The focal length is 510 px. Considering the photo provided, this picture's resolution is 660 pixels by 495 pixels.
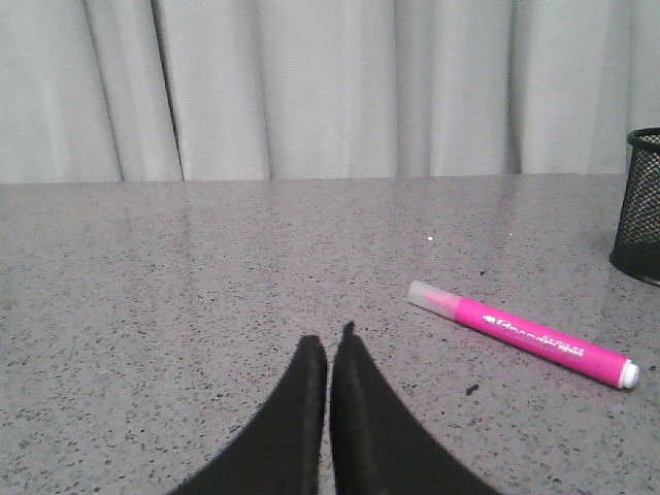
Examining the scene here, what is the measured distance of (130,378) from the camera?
270mm

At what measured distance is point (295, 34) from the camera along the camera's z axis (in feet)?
1.94

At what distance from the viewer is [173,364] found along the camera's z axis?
28.1 cm

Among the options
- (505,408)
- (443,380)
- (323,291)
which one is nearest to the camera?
(505,408)

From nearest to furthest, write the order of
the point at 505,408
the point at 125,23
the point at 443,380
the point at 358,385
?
the point at 358,385, the point at 505,408, the point at 443,380, the point at 125,23

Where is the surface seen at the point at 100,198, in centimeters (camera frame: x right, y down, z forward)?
(-25.4, -3.1, 56.5)

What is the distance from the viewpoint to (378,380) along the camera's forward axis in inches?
3.58

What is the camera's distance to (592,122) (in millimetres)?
619

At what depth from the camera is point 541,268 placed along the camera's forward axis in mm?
387

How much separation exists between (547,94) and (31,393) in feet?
1.93

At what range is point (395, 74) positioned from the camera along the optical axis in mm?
595

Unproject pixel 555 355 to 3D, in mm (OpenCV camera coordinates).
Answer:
(119, 68, 272)

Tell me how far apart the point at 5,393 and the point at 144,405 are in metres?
0.07

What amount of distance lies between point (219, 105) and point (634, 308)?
45.8 centimetres

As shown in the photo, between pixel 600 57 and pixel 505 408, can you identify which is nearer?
pixel 505 408

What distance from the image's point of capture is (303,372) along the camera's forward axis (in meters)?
0.09

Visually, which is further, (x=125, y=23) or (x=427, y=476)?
(x=125, y=23)

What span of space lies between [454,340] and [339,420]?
0.718 ft

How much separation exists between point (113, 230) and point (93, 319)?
16.6cm

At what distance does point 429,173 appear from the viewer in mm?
645

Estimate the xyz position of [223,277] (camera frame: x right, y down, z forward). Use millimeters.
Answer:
(-80, 38, 379)

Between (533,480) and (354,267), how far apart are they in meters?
0.21

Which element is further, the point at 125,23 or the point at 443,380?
the point at 125,23
